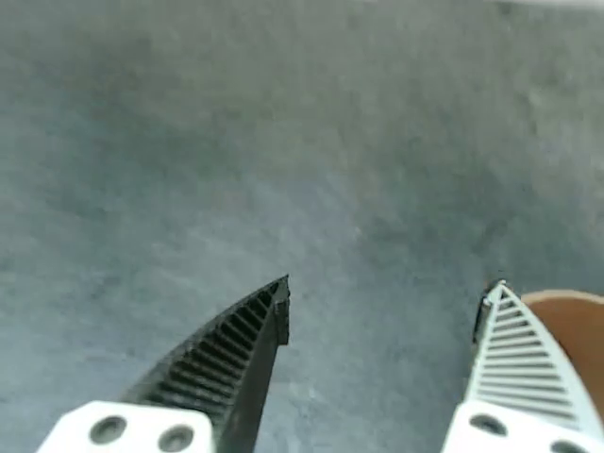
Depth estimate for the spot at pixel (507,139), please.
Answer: 11.2 inches.
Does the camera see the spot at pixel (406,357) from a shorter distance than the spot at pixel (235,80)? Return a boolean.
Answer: True
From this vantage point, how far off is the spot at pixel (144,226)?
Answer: 11.3 inches.
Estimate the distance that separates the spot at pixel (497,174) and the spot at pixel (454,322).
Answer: 4.0 inches.
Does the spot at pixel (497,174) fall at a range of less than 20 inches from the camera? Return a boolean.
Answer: True
